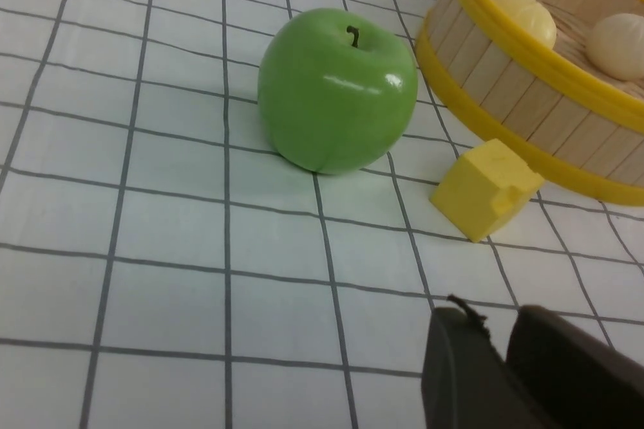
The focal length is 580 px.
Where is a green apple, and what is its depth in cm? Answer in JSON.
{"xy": [337, 69], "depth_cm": 26.3}
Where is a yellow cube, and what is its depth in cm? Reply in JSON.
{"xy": [489, 185], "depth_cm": 28.7}
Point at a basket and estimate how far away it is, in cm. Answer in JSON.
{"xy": [584, 122], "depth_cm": 33.4}
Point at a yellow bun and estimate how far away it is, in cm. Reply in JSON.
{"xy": [529, 15], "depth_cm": 37.0}
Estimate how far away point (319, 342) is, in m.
0.235
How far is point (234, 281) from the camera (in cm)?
24.3
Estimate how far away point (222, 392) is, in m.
0.209
